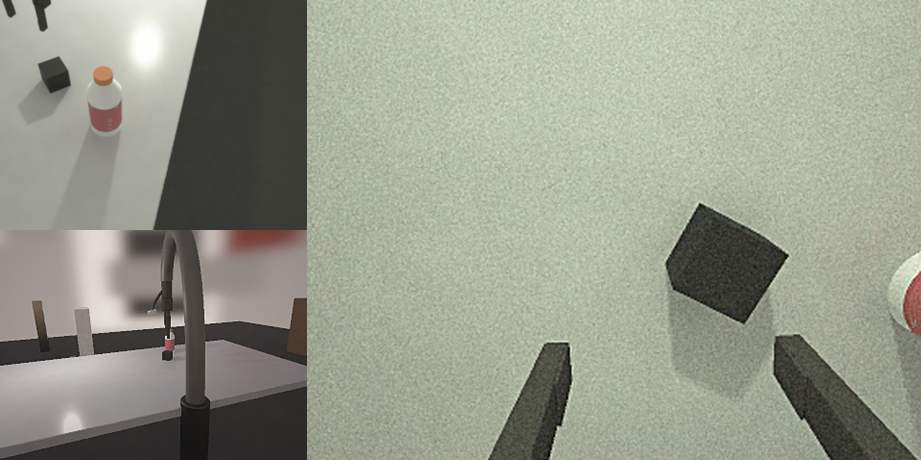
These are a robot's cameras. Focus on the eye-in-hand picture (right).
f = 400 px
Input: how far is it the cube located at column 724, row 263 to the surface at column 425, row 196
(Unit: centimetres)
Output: roughly 17.8cm
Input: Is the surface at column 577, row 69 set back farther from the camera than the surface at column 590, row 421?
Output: no
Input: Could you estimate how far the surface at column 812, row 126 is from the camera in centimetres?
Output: roughly 22.6cm
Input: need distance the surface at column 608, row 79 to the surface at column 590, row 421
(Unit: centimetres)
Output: roughly 22.4cm
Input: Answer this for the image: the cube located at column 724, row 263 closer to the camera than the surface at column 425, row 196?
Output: yes
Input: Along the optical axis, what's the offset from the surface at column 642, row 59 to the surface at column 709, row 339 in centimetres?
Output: roughly 3.8cm
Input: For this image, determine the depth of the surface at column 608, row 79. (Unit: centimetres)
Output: roughly 22.4cm
